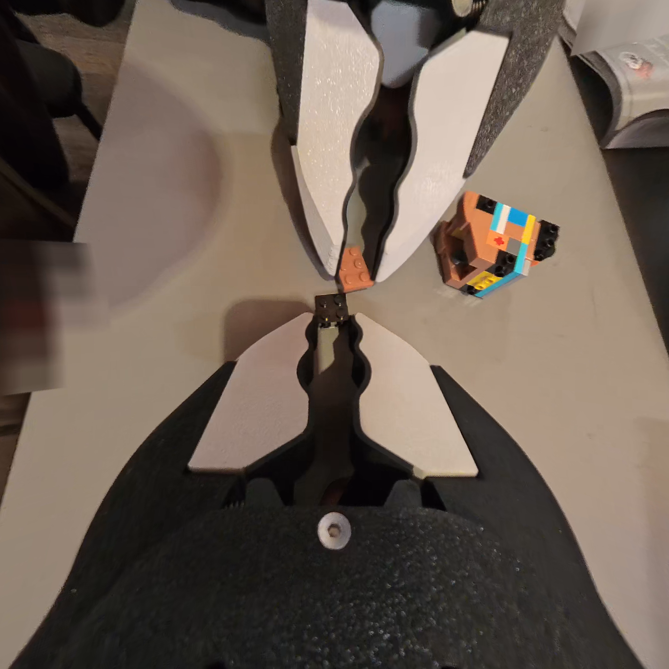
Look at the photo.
The camera depth at pixel 646,382 is 15.8cm.
Comparing pixel 245,93 with pixel 114,274, the object at greater depth is pixel 245,93.
The distance from the camera to pixel 50,426 comes out to 12.8cm.
The camera depth at pixel 313,88 is 10.1cm.
The z-distance from the camera to pixel 642,102 is 17.7cm.
The distance from the camera to pixel 178,421 comes out to 7.3cm.
A straight line from pixel 114,274 to pixel 646,382 would be 29.6cm long.
